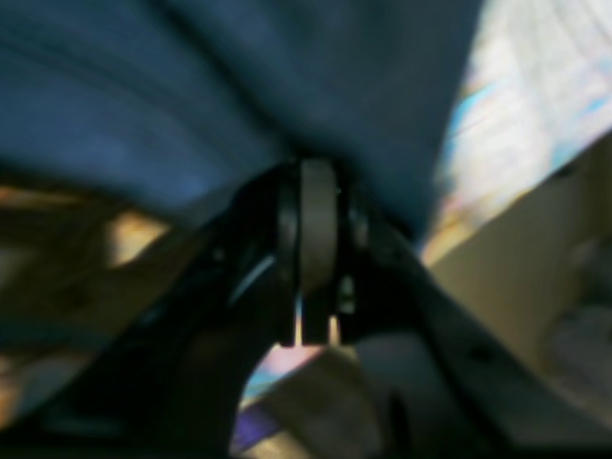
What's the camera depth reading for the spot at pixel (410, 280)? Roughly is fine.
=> The camera is 8 centimeters from the spot at pixel (410, 280).
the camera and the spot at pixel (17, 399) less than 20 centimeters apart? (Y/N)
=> Y
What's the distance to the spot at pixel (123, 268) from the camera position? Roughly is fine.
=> Roughly 13 centimeters.
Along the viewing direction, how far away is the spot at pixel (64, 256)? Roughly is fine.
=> About 12 centimeters from the camera.
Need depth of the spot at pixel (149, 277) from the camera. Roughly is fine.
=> Looks like 13 centimeters.
